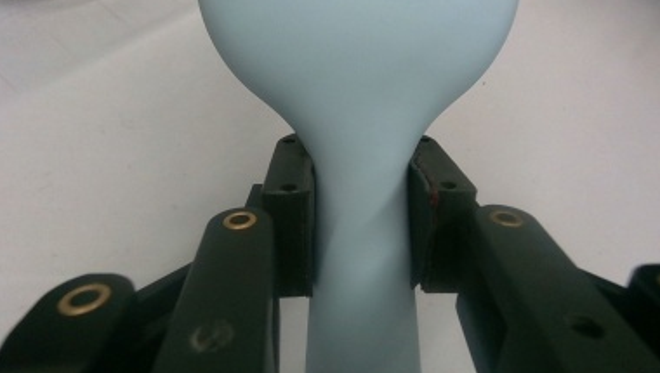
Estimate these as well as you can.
camera range to the spot at (x=381, y=25) (centimeters): 7
how much farther the spot at (x=129, y=91) is than the spot at (x=9, y=297) (centimeters): 4
depth at the spot at (x=563, y=366) (centimeters): 4
3D dist the spot at (x=134, y=240) to the spot at (x=563, y=366) (centimeters): 14
viewer distance to the spot at (x=318, y=122) (centimeters): 8
closest to lens, the spot at (x=134, y=240) or the spot at (x=285, y=228): spot at (x=285, y=228)
